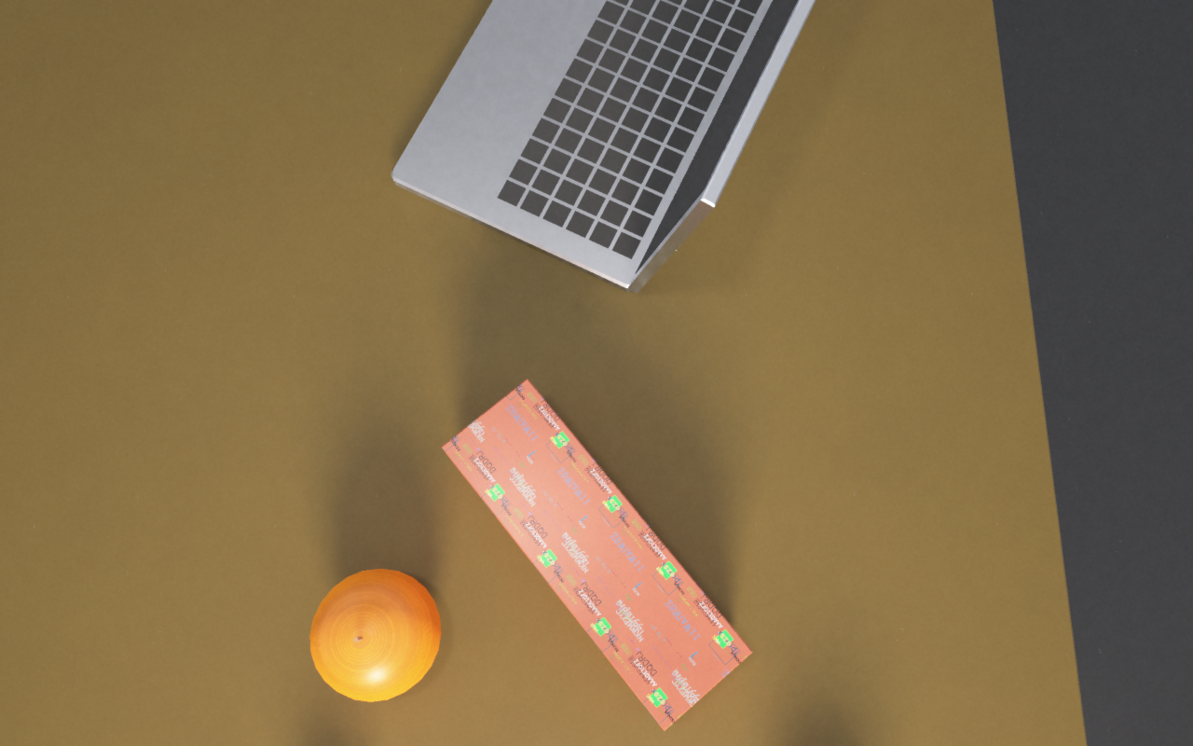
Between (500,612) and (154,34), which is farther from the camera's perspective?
(154,34)

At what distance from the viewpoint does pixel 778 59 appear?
44.6cm

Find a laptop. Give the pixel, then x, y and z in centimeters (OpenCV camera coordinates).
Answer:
(599,123), at (0.2, -19.0, 63.7)

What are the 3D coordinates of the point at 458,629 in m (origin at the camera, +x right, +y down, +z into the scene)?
(-0.094, 0.174, 0.566)

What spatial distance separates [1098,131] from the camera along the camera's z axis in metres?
1.634

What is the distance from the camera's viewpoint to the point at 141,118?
652mm

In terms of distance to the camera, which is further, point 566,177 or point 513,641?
point 566,177

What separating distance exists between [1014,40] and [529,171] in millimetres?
1471

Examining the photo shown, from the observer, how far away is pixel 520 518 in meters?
0.510

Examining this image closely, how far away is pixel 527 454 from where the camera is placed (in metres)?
0.519

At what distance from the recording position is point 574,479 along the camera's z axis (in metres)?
0.515

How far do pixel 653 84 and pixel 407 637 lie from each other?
436mm

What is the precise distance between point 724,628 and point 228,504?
350 millimetres

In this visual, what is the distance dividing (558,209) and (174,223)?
0.956ft

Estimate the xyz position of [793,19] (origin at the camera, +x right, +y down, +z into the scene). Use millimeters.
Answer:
(106, -191, 451)

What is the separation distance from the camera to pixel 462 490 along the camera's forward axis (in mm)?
587

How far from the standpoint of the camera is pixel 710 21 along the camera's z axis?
0.657m

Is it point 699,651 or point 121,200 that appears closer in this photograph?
point 699,651
